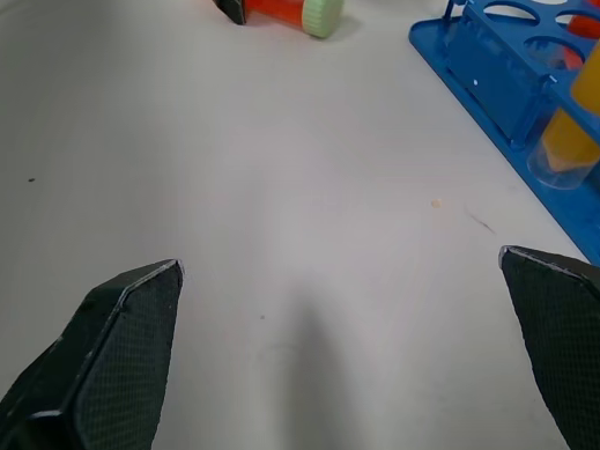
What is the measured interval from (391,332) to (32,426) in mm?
130

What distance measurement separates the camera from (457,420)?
14.6 cm

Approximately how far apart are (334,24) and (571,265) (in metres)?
0.252

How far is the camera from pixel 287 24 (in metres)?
0.298

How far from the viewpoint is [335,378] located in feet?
0.502

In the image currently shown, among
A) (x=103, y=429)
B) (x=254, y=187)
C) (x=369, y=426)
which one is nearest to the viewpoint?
(x=103, y=429)

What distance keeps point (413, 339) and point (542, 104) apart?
12.6 centimetres

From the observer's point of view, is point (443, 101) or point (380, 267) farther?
point (443, 101)

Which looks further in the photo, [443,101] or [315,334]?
[443,101]

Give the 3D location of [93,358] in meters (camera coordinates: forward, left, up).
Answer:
(0.060, 0.028, -0.018)

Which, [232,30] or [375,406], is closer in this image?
[375,406]

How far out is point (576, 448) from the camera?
0.072 metres

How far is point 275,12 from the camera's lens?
284 mm

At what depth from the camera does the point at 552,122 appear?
206mm

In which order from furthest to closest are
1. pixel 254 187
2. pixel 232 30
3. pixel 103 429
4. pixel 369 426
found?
pixel 232 30
pixel 254 187
pixel 369 426
pixel 103 429

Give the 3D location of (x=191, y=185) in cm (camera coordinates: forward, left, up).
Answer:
(20.2, 4.8, 1.7)

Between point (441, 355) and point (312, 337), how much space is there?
46 millimetres

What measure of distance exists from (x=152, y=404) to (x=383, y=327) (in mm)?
105

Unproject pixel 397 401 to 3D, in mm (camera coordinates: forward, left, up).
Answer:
(149, -32, -59)

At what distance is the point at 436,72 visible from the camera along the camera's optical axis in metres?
0.273

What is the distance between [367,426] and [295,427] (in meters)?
0.023

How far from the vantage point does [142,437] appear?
0.072 m

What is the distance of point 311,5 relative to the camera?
0.887 feet
